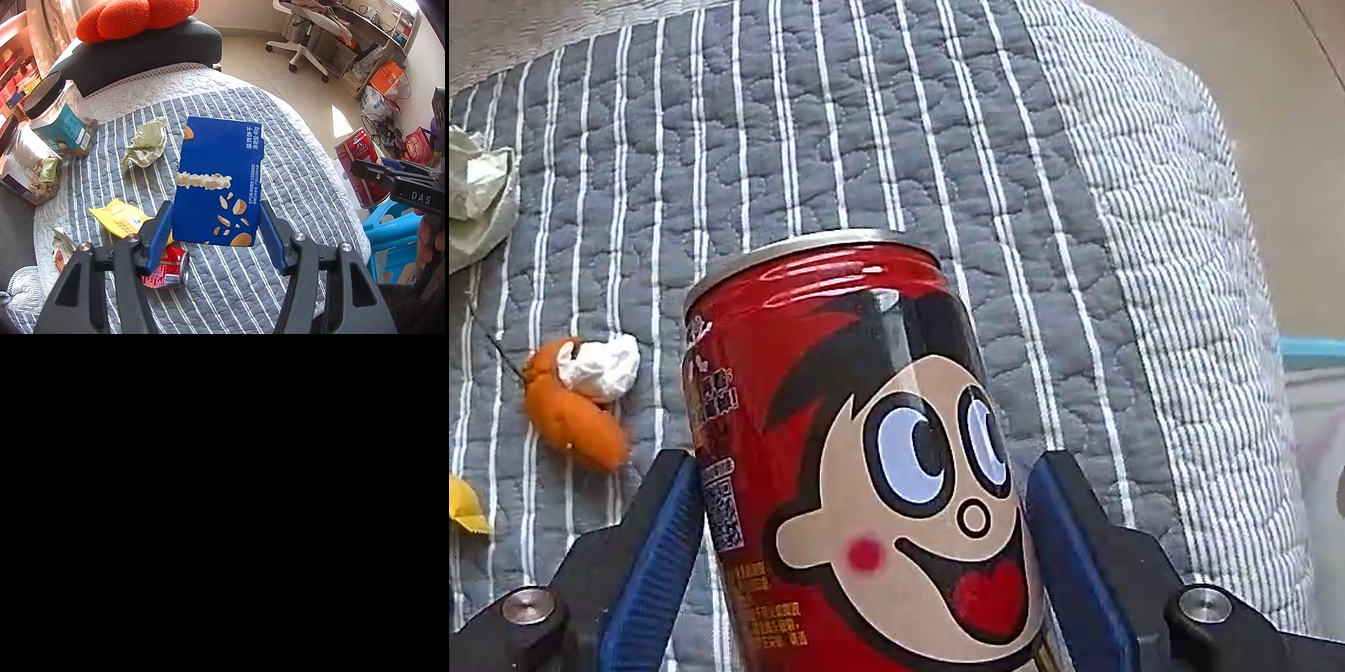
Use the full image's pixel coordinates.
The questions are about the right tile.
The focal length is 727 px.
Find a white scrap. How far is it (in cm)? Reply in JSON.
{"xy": [600, 366], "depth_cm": 27.1}
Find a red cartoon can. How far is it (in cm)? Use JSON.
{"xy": [883, 513], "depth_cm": 9.3}
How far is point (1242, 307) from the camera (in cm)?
26.1
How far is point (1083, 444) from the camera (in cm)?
24.6
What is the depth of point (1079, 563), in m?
0.090
